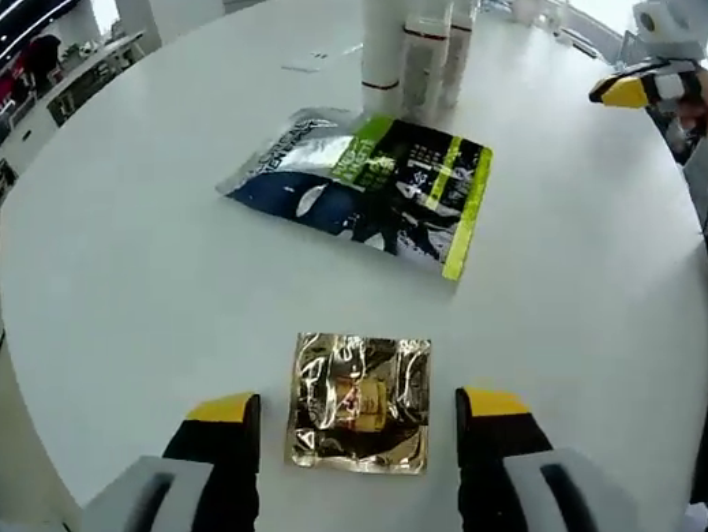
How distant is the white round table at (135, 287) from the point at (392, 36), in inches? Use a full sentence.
The direct distance between the point at (392, 36) and the white round table at (135, 287) works out to 9.0 inches.
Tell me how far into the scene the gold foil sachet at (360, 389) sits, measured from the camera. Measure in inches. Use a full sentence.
The distance between the lens and the gold foil sachet at (360, 389) is 4.7 inches.
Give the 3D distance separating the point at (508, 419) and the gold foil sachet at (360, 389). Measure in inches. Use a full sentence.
The distance separating the point at (508, 419) and the gold foil sachet at (360, 389) is roughly 2.6 inches.
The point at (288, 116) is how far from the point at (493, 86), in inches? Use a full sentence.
The actual distance between the point at (493, 86) and the point at (288, 116) is close to 9.0 inches.
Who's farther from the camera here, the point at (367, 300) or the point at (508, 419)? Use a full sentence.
Checking the point at (367, 300) against the point at (508, 419), the farther from the camera turns out to be the point at (367, 300).
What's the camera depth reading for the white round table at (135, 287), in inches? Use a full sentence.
In this image, the depth of the white round table at (135, 287) is roughly 5.7 inches.
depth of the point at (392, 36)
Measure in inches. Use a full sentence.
Relative to the camera, the point at (392, 36) sits at a depth of 5.5 inches.
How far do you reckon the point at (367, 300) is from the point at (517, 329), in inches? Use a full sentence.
Going straight from the point at (367, 300) to the point at (517, 329) covers 3.2 inches.
